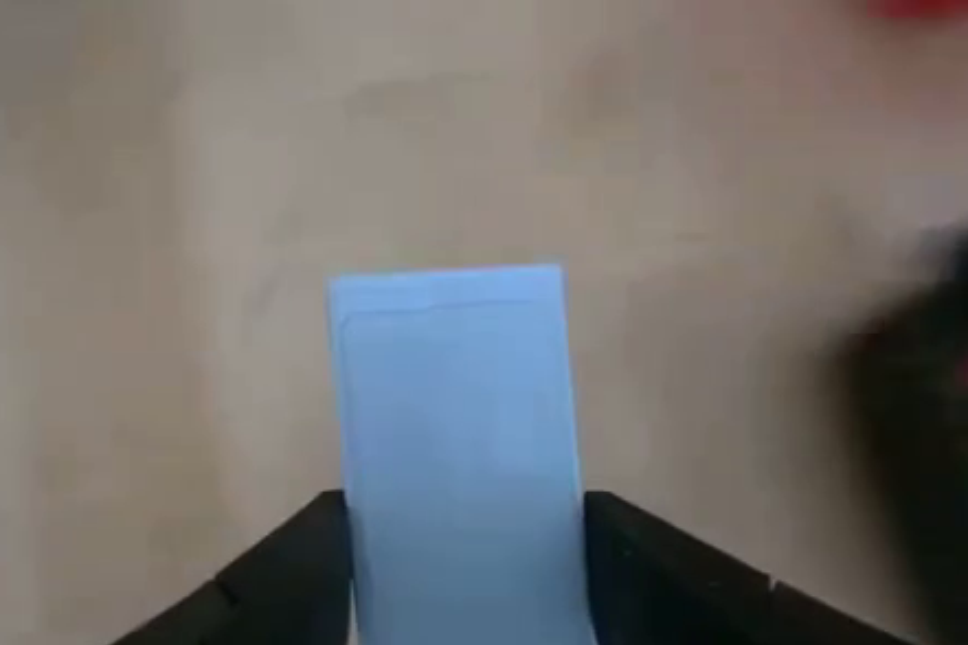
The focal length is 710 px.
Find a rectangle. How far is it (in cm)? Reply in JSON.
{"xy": [448, 338], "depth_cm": 10.1}
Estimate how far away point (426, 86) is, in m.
0.182
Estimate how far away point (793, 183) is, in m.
0.190
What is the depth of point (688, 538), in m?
0.088
